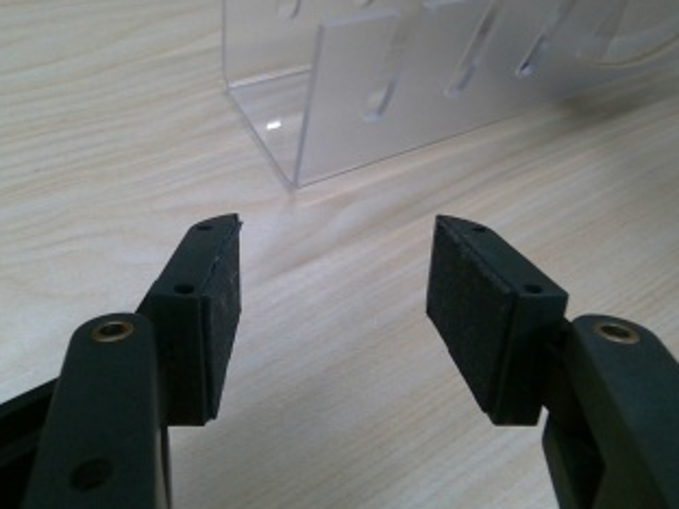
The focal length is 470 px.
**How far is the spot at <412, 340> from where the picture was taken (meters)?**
Around 0.157 m

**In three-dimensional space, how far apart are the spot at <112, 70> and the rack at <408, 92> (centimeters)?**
Around 12.8 cm

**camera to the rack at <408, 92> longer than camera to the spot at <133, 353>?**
Yes

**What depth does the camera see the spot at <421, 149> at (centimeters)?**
Around 20.8 cm

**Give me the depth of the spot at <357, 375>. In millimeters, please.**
Around 146 mm

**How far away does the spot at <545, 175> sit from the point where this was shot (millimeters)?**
Around 215 mm

